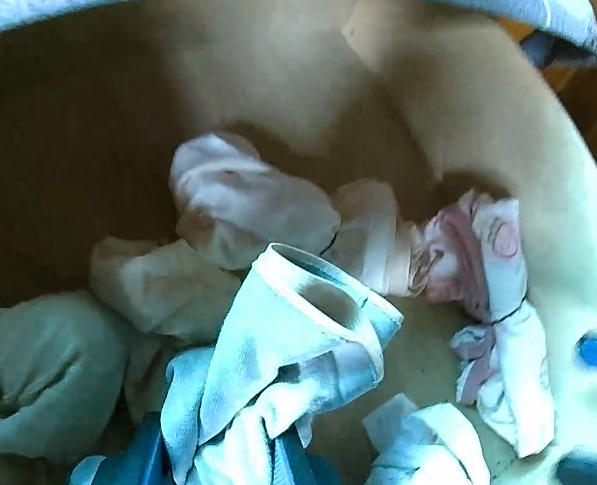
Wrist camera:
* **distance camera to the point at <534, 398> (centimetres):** 19.3
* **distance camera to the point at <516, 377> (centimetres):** 19.7
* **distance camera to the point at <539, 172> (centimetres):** 19.9
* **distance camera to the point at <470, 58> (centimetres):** 21.5
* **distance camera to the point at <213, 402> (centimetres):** 8.8
